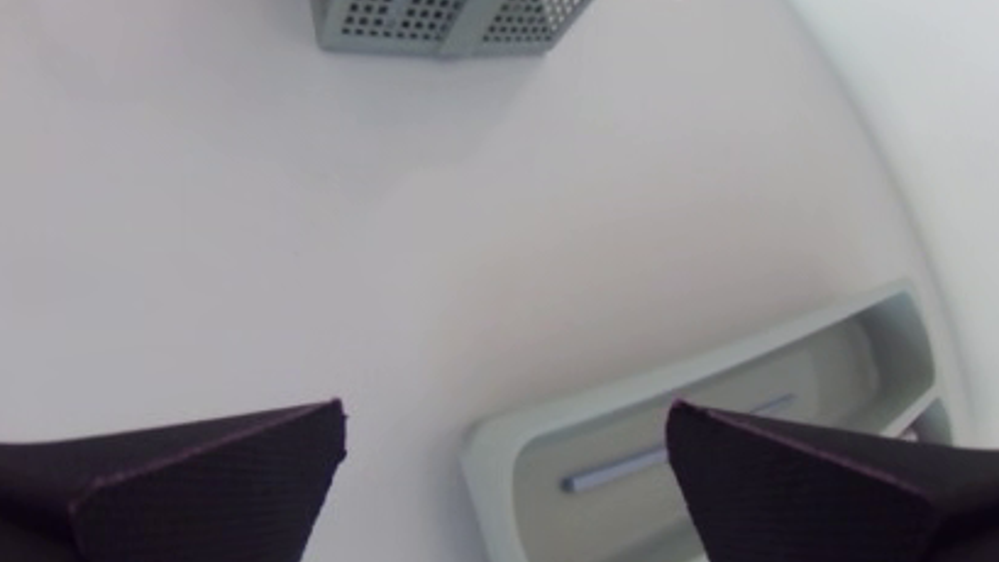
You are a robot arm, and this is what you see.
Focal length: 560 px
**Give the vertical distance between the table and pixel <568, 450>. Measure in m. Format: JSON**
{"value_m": 0.000}

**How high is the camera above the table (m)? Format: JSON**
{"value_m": 0.213}

